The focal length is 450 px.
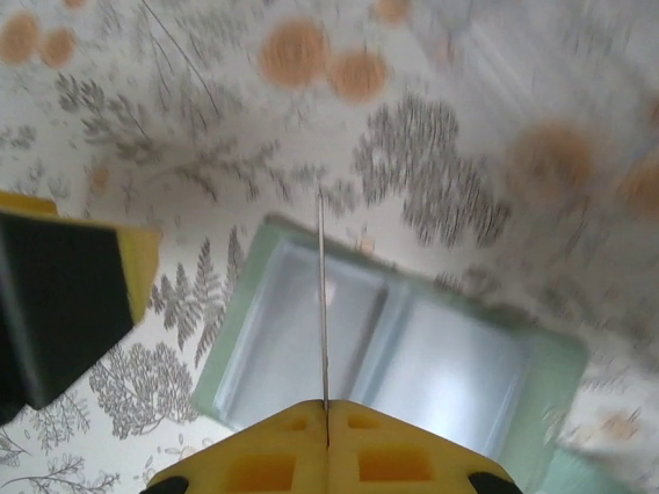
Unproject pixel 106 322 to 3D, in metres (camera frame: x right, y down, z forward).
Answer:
(-0.072, 0.025, 0.144)

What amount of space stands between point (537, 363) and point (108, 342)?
169 mm

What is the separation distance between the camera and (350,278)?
0.711 ft

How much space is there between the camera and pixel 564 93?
0.205 m

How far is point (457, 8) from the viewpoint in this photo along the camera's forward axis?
22.5 cm

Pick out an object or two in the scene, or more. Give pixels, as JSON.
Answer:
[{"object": "credit card", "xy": [323, 297]}]

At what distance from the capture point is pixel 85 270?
0.444 feet

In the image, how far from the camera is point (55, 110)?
0.296m

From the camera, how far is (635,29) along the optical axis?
0.656 feet

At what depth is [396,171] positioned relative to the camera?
0.731 ft

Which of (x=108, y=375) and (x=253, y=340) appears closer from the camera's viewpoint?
(x=253, y=340)

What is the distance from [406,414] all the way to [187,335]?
12.2 cm

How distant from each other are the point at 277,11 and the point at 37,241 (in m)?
0.194

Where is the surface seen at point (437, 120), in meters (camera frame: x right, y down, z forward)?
(0.052, -0.061, 0.220)

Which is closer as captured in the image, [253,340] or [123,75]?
[253,340]

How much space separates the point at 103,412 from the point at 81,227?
166 millimetres

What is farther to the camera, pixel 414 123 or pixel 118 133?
pixel 118 133

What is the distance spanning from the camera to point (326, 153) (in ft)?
0.771
